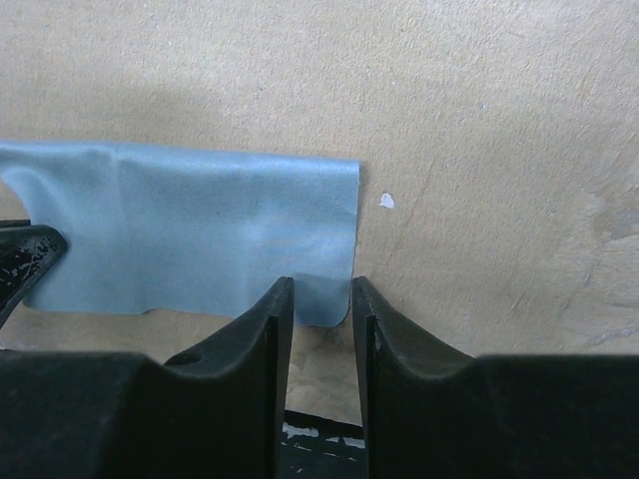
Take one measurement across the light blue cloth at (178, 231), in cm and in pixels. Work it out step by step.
Physical span ~ 12.0 cm
Edge pixels: (49, 224), (354, 242)
Span in the image = sqrt((354 - 49)**2 + (242 - 224)**2) = 306 px
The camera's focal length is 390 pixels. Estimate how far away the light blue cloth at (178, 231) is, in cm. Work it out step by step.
Depth = focal length * physical span / span in the image = 390 * 12.0 / 306 = 15.3 cm
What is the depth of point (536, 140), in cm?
13.3
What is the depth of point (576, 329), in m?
0.15
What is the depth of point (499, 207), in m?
0.14
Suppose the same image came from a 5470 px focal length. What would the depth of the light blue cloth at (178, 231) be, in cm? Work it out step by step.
Depth = focal length * physical span / span in the image = 5470 * 12.0 / 306 = 214.5 cm
